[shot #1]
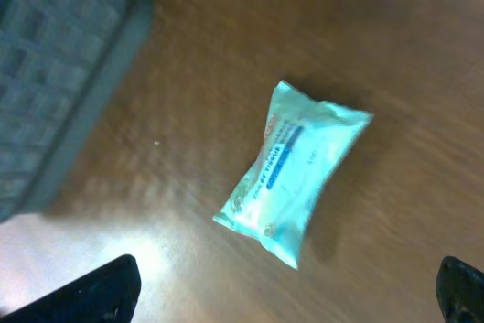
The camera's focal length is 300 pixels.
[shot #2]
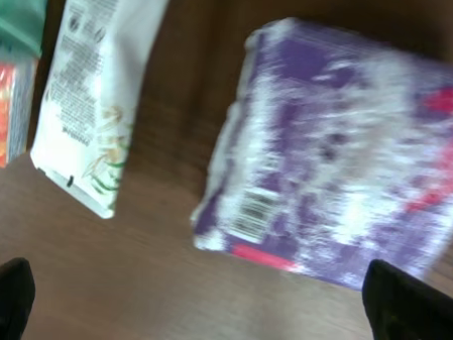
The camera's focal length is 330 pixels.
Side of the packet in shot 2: left.
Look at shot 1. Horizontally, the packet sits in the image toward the right.
